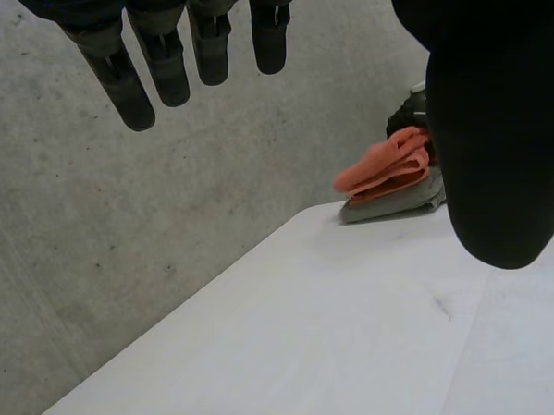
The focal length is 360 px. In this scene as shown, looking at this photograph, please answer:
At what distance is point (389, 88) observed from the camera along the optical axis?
1522 mm

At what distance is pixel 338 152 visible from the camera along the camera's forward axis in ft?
3.92

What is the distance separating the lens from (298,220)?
3.077ft

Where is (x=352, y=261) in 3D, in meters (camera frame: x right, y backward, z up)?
(0.123, -0.590, -0.087)

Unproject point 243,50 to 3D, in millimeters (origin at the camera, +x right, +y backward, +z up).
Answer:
(-87, -944, 410)

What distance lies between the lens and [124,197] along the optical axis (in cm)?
67.9

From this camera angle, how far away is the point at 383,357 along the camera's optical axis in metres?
0.36

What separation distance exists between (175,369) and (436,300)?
1.165 feet

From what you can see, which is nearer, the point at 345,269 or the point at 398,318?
the point at 398,318

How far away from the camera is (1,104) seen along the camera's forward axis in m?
0.56

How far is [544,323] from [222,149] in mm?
694

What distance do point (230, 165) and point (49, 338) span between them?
1.617 feet

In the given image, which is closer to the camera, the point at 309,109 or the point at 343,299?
the point at 343,299

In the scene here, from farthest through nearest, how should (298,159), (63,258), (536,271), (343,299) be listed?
1. (298,159)
2. (63,258)
3. (343,299)
4. (536,271)

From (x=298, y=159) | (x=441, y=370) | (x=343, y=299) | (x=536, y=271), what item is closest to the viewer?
(x=441, y=370)

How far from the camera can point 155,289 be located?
0.70 m

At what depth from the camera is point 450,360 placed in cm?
32.6

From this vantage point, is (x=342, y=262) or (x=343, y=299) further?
(x=342, y=262)

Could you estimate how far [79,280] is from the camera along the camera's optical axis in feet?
2.00

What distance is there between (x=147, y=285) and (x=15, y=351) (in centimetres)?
21.9

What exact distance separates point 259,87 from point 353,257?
573 mm

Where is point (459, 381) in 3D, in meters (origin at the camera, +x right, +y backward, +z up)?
(0.154, -0.302, -0.147)

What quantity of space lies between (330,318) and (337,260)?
166 mm
